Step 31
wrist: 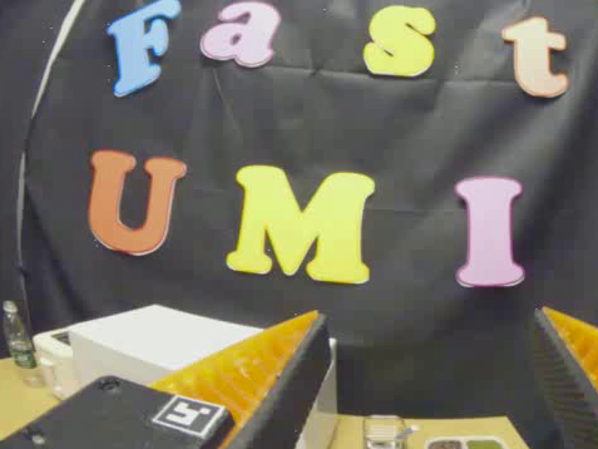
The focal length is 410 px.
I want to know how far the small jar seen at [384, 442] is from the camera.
0.689 m
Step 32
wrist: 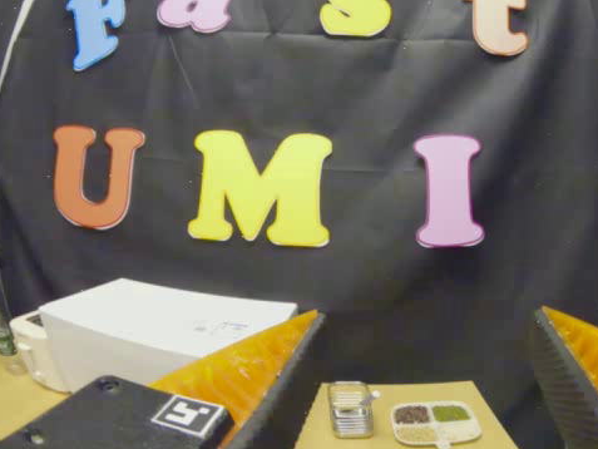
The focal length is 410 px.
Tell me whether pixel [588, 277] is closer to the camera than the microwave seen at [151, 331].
no
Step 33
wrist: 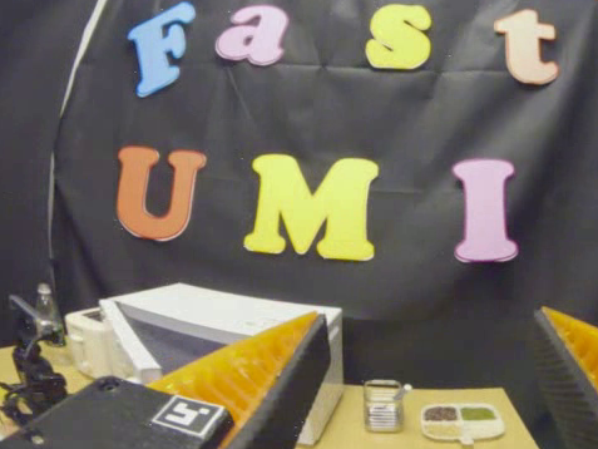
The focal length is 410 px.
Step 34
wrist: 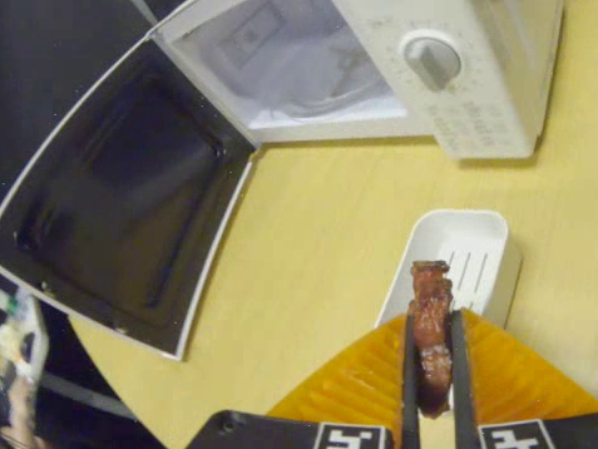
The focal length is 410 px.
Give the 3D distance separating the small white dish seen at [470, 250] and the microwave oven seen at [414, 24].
0.173 m
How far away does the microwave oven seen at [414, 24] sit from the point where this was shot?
0.210 m
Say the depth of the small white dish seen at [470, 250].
0.251 m
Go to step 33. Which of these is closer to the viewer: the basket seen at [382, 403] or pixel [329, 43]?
the basket seen at [382, 403]
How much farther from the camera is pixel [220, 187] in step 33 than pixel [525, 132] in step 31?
0.284 m
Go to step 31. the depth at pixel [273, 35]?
1.037 m
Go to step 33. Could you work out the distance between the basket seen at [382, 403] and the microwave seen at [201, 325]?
0.422 m
